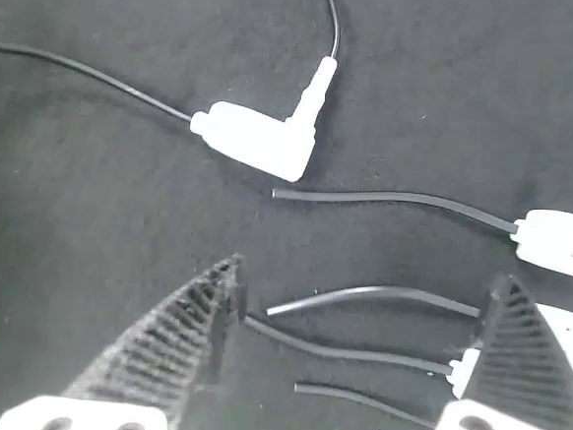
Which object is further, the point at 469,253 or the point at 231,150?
the point at 469,253

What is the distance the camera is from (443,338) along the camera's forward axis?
0.763ft

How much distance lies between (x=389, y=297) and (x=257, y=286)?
68mm

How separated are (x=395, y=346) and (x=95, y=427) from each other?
7.22 inches

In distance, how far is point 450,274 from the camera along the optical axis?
0.759ft

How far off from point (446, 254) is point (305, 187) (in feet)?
0.26

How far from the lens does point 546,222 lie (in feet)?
0.70

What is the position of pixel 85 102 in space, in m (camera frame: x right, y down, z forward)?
(-0.096, -0.054, 0.213)

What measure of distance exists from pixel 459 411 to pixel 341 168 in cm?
15.8

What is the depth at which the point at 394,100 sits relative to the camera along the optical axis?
22.4 centimetres

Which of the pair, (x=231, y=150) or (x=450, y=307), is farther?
(x=450, y=307)

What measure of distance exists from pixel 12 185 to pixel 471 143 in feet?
0.74

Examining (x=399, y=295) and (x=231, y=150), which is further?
(x=399, y=295)

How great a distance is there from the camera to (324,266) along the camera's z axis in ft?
0.74

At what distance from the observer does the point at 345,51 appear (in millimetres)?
221

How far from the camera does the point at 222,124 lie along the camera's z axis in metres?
0.20

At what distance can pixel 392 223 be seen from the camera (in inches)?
8.96

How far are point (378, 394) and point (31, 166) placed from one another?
205 mm

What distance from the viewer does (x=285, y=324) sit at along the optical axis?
22.6cm

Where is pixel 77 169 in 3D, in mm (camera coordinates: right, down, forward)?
(-101, -22, 215)

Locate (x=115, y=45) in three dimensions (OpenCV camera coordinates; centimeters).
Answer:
(-8.2, -8.1, 21.2)
